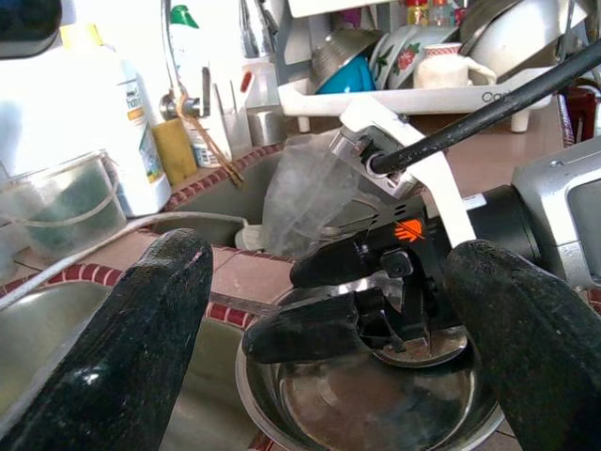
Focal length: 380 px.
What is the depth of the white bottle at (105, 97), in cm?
43.3
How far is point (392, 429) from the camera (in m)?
0.189
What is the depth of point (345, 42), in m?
0.760
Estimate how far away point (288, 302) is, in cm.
25.5
